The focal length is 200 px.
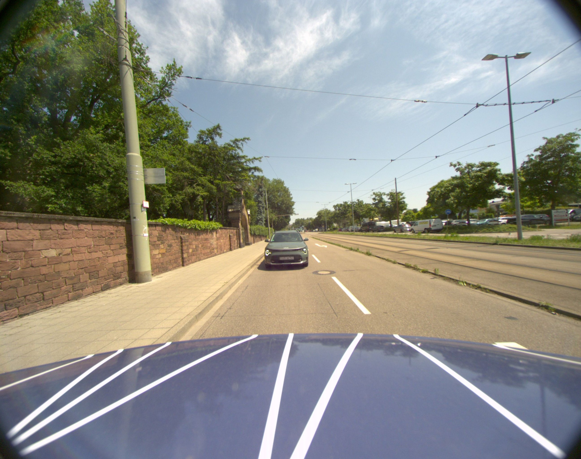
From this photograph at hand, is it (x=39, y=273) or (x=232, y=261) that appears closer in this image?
(x=39, y=273)

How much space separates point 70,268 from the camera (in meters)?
4.66

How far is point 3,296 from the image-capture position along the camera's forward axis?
356 cm

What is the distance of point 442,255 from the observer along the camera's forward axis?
9996mm

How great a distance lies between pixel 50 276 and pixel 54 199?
29.8ft

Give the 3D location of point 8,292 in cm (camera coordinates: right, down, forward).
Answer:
(-506, 108, 364)

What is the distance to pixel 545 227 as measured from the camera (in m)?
21.9

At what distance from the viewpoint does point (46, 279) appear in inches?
166

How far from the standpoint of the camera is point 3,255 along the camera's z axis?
3603 mm

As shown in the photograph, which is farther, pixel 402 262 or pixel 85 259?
pixel 402 262

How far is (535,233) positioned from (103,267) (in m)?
29.6

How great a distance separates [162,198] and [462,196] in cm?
3416

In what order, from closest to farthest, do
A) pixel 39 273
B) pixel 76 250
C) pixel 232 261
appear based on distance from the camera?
pixel 39 273 < pixel 76 250 < pixel 232 261

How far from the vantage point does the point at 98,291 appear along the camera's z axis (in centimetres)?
529

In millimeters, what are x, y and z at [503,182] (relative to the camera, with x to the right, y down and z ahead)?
(22382, -5204, 21539)

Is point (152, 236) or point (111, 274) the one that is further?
point (152, 236)

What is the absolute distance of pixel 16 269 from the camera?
376cm

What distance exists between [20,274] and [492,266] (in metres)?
12.6

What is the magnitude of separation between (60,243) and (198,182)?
14.2m

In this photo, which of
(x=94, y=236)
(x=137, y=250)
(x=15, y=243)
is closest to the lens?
(x=15, y=243)

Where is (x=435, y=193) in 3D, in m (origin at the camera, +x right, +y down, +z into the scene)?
(19.93, -5.23, 28.21)

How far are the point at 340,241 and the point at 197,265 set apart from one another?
58.0 ft

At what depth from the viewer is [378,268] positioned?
326 inches
